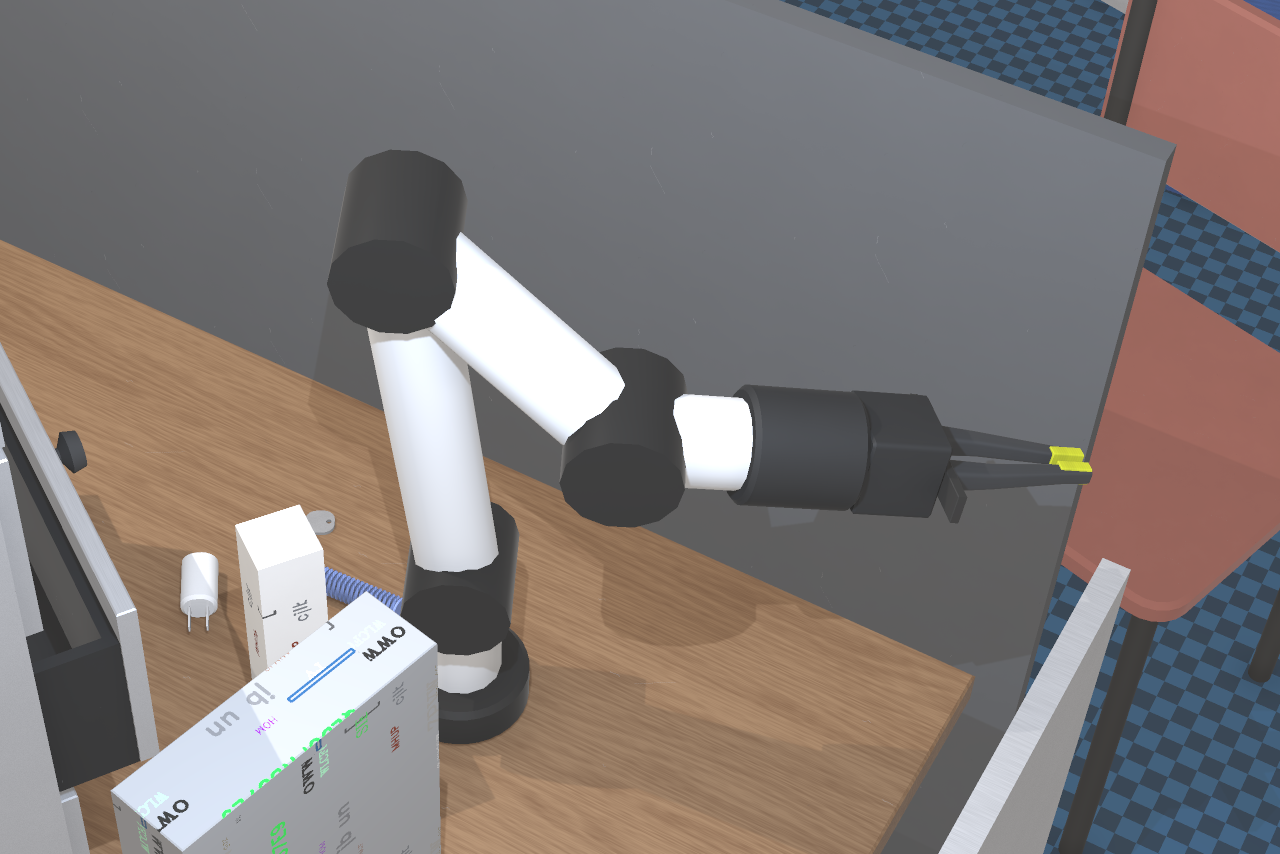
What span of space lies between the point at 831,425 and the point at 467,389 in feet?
0.73

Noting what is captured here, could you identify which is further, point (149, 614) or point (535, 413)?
point (149, 614)

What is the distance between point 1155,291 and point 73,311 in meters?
1.32

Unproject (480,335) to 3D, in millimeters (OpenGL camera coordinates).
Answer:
(-91, 52, -1333)

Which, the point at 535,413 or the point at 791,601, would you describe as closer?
the point at 535,413

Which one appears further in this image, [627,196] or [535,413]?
[627,196]

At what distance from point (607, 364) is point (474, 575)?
0.22m

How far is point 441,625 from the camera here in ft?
5.03

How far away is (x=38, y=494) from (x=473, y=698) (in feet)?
1.14

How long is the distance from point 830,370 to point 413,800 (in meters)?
0.52

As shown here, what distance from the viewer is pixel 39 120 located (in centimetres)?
204.6

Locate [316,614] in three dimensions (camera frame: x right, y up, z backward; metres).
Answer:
(-0.209, -0.121, -1.517)

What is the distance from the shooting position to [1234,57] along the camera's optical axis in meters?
2.45

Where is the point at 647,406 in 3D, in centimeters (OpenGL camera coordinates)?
(0.4, 1.2, -135.1)

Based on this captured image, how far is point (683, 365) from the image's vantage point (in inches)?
72.02

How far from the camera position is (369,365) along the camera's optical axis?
2.03 metres

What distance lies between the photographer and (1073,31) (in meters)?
3.81

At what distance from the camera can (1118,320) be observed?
1.58m

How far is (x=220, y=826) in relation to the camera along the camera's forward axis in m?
1.24

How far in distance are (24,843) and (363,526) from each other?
43.0 centimetres

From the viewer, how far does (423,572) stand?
151.8 cm
